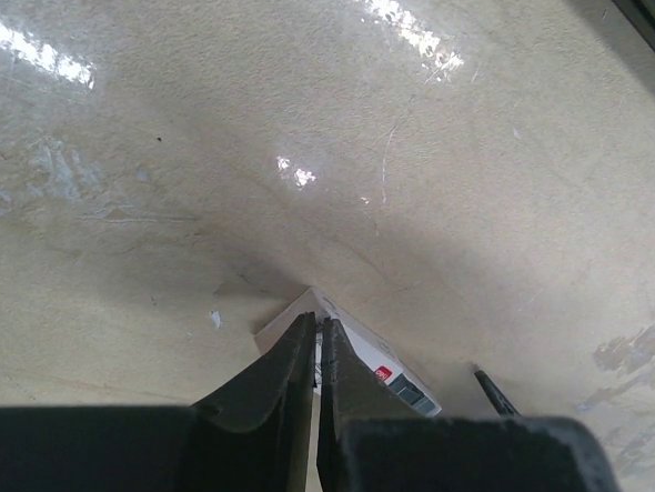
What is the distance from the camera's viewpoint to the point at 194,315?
6.04 inches

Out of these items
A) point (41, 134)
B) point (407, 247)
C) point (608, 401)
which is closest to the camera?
point (41, 134)

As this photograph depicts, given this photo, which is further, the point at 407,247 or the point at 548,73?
the point at 407,247

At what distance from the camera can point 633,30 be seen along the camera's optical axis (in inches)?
5.38

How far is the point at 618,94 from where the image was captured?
0.489ft

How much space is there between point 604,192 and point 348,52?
12.7 centimetres

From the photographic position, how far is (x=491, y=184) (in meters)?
0.156

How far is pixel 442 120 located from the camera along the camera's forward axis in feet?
0.450

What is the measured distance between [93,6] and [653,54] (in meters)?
0.171

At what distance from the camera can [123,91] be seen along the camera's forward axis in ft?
0.360

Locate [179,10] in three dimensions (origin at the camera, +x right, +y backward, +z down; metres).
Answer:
(-0.035, -0.103, -0.056)

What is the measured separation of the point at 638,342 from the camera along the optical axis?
0.826 ft

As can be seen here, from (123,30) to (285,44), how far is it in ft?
0.126

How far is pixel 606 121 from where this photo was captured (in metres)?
0.154

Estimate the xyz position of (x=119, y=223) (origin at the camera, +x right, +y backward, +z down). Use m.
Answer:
(-0.061, -0.128, -0.006)

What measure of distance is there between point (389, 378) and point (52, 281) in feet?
0.408

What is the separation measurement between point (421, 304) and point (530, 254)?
0.170 feet

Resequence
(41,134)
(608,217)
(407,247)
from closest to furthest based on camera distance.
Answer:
(41,134) < (407,247) < (608,217)

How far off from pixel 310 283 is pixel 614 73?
0.128m

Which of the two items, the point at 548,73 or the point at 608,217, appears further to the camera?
the point at 608,217

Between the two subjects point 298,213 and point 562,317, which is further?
point 562,317

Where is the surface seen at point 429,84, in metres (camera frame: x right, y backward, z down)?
(0.031, -0.129, -0.048)

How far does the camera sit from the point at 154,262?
0.138 meters
